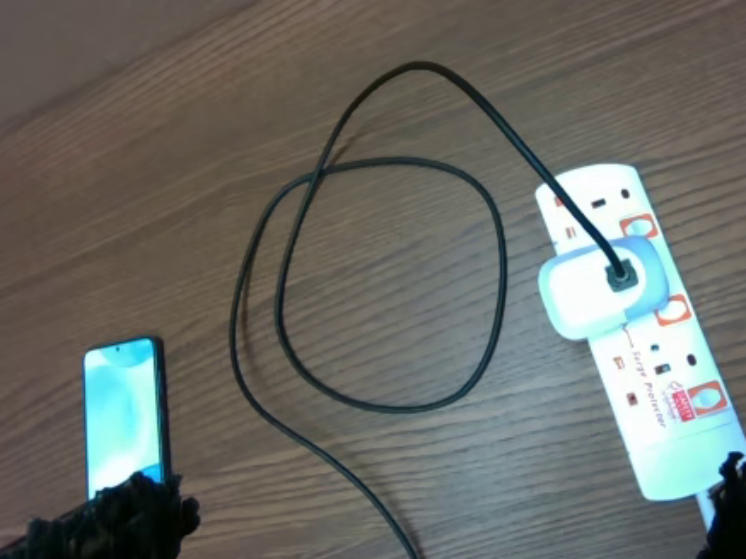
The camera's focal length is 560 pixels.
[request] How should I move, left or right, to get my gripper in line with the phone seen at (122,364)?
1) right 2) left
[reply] 2
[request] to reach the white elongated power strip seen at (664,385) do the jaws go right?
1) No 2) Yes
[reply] 2
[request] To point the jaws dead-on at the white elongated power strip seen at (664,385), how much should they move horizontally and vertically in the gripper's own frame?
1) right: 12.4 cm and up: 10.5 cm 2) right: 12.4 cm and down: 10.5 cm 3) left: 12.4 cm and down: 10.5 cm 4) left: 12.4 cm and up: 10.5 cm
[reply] 2
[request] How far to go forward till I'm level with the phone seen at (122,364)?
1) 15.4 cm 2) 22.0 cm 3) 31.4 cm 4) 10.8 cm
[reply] 3
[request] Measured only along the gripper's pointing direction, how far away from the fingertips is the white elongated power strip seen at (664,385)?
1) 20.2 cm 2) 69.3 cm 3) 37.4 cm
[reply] 1
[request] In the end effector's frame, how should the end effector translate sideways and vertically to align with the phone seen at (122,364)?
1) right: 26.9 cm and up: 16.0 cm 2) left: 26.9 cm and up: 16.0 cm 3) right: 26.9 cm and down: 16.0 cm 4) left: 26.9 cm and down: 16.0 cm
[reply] 4
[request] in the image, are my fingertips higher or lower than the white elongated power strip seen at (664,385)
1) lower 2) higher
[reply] 1
